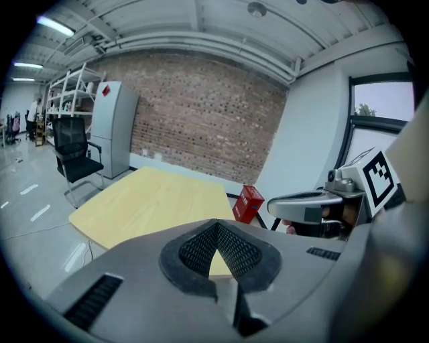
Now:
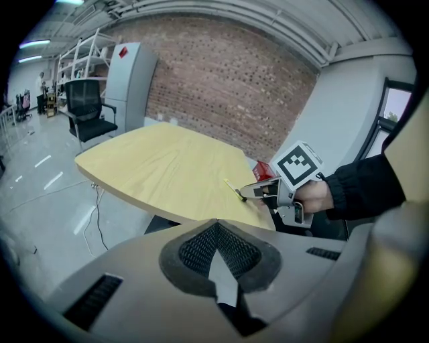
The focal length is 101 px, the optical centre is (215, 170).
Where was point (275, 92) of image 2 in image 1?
[250, 117]
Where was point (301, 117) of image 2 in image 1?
[277, 135]
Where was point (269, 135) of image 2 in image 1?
[250, 158]
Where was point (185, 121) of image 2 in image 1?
[169, 155]
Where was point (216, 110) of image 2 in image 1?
[198, 142]
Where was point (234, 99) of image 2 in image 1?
[212, 130]
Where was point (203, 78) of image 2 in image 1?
[182, 113]
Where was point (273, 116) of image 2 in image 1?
[251, 140]
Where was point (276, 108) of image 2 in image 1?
[253, 132]
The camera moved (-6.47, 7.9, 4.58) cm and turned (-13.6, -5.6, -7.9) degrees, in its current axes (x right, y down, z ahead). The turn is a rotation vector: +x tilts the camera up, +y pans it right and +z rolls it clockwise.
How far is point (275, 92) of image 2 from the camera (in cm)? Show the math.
In image 1: (250, 117)
Lens distortion: too large to triangulate
Depth ≈ 121.1 cm
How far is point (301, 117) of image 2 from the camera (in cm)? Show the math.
In image 1: (277, 135)
Lens distortion: too large to triangulate
Depth ≈ 130.4 cm
